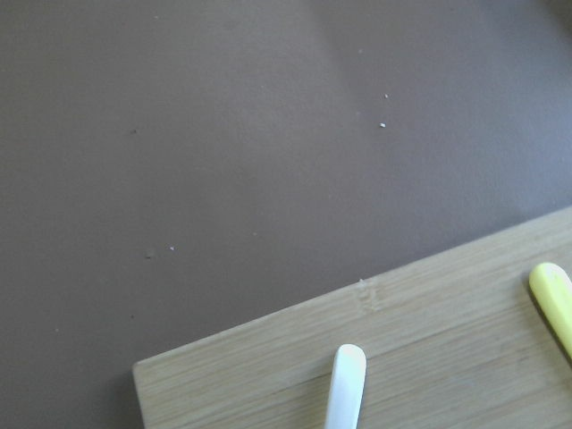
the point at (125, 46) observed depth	326 millimetres
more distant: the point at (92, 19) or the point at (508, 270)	the point at (92, 19)
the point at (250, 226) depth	276 millimetres
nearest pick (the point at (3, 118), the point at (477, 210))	the point at (477, 210)
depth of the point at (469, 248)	245 millimetres
